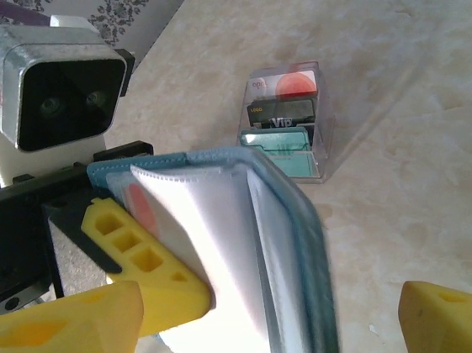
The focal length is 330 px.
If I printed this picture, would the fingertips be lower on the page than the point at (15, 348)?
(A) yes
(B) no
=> (B)
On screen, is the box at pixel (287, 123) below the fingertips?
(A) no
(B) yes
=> (A)
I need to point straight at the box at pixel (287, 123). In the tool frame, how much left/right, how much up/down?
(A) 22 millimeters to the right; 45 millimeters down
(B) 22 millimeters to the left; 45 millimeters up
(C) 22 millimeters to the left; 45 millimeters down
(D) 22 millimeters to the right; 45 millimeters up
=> (A)
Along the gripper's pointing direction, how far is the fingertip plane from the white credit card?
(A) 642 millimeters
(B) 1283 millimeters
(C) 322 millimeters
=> (C)
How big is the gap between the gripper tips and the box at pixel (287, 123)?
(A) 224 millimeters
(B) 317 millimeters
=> (B)
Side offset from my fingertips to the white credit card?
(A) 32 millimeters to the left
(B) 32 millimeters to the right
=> (B)
